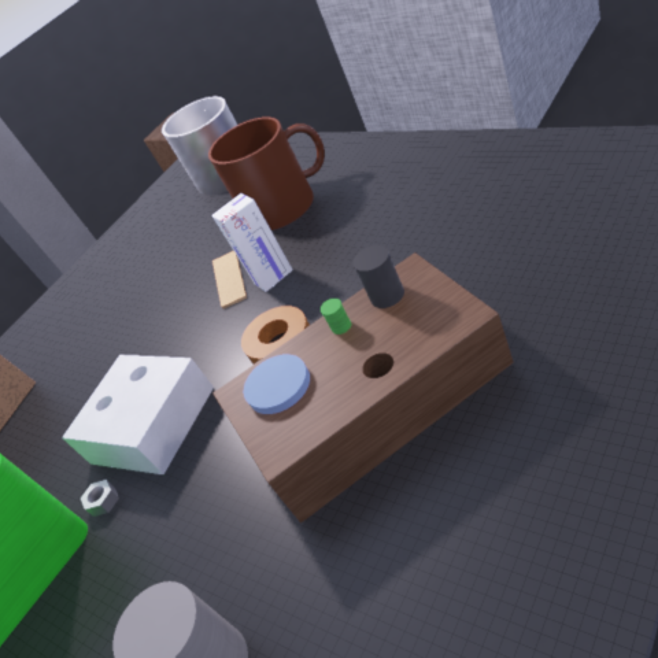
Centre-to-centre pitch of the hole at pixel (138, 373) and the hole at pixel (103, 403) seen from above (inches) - 1.6 in
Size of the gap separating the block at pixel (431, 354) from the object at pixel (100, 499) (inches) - 4.9 in
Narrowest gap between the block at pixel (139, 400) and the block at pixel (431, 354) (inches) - 2.4 in
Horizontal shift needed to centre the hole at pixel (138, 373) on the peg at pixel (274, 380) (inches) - 6.9 in
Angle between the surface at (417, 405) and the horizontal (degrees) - 90°
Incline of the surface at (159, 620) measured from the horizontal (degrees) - 0°
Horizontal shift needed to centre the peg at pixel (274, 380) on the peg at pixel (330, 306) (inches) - 2.9 in
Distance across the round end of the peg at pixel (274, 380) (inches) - 2.1 in
